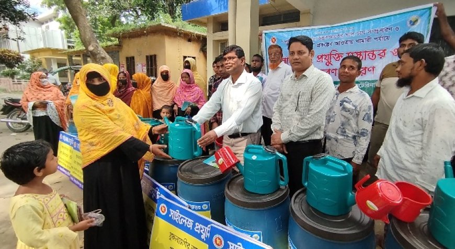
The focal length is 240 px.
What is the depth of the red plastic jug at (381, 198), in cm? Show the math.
Edges: (356, 183), (395, 208)
Actual size ≈ 17.8 cm
Apparent size = sqrt((395 - 356)^2 + (208 - 183)^2) = 46 px
Depth = focal length * actual size / apparent size = 240 * 17.8 / 46 = 92.9 cm
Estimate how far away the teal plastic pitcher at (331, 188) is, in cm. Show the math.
Edges: (329, 155), (329, 215)
Actual size ≈ 28.2 cm
Apparent size = 215 - 155 = 60 px
Depth = focal length * actual size / apparent size = 240 * 28.2 / 60 = 112.8 cm
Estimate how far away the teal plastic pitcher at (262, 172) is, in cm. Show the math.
Edges: (235, 165), (287, 165)
Actual size ≈ 29.1 cm
Apparent size = 287 - 235 = 52 px
Depth = focal length * actual size / apparent size = 240 * 29.1 / 52 = 134.3 cm
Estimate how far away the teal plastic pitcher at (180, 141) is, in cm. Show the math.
Edges: (182, 116), (182, 160)
Actual size ≈ 33.1 cm
Apparent size = 160 - 116 = 44 px
Depth = focal length * actual size / apparent size = 240 * 33.1 / 44 = 180.5 cm
